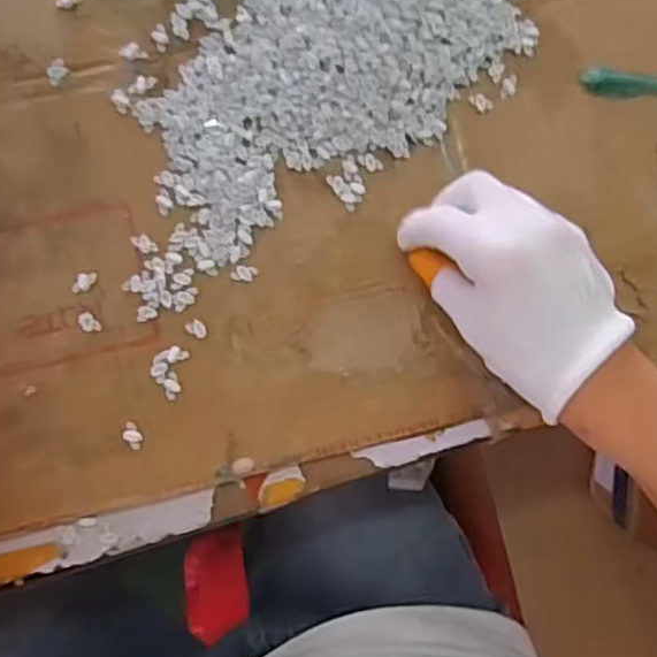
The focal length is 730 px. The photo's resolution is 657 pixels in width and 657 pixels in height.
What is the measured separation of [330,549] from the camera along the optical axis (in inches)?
21.21

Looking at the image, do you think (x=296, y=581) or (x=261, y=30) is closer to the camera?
(x=261, y=30)

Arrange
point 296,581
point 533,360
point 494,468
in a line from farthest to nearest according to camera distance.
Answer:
point 494,468
point 296,581
point 533,360

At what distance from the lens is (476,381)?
0.41 m

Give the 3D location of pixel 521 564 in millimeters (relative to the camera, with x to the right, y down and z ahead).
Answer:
(208, 251, 790)

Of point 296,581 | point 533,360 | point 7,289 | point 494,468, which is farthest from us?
point 494,468

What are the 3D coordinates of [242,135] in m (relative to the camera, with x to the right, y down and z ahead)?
(-0.047, -0.107, 0.402)

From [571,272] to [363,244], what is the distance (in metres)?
0.12

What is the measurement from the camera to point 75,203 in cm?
39.7

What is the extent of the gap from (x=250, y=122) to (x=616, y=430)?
0.811 feet

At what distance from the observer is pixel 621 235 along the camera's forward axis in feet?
1.38

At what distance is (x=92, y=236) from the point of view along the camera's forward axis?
397mm

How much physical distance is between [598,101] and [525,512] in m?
0.48

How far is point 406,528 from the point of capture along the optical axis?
570mm

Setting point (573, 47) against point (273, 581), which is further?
point (273, 581)

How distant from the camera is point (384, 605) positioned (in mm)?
546

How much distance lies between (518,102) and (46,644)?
461mm

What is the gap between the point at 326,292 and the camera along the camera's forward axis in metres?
0.41

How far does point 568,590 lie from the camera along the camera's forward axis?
748 millimetres

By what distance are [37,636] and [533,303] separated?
1.311 ft

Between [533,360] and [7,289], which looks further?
[7,289]

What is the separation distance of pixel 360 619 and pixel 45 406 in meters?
0.28

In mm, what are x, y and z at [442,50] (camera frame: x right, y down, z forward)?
(63, -154, 399)
